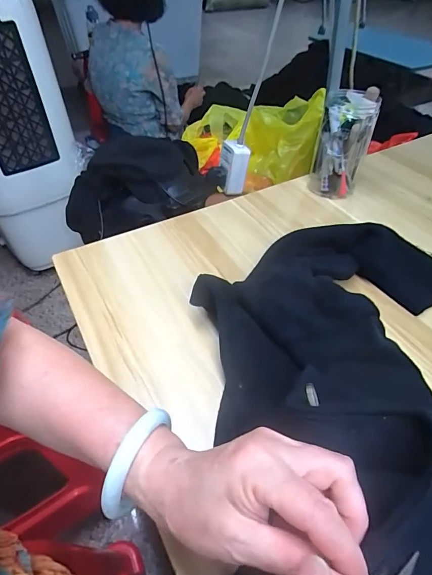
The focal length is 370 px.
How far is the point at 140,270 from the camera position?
52.1 cm

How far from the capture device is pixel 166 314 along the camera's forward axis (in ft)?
1.54

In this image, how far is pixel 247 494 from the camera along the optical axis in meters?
0.18

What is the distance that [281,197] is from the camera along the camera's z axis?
64.7 centimetres

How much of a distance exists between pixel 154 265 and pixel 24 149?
88.4cm

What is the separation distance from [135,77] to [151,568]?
4.925 ft

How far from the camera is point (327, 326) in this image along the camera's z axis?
361mm

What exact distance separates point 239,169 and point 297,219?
0.16 m

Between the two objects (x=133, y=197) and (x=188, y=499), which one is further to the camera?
(x=133, y=197)

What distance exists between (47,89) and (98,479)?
1.08 metres

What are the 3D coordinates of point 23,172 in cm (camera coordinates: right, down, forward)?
(-60.3, -36.1, 116.1)

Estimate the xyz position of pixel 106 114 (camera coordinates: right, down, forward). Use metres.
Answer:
(-0.448, -0.709, 1.517)

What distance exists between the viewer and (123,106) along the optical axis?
1.43m

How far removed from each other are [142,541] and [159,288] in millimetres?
736

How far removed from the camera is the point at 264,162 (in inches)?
30.79

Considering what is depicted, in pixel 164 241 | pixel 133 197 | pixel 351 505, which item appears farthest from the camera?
pixel 133 197

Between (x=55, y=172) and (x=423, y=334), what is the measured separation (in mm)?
1163

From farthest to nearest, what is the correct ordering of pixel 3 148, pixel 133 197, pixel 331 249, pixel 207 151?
pixel 3 148 → pixel 207 151 → pixel 133 197 → pixel 331 249

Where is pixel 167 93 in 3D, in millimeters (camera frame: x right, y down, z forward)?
(-185, -742, 1417)

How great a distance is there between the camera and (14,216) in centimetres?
124.2

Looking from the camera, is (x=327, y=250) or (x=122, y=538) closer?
(x=327, y=250)

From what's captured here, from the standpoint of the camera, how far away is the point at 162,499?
20.1cm

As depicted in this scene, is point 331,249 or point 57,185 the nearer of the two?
point 331,249
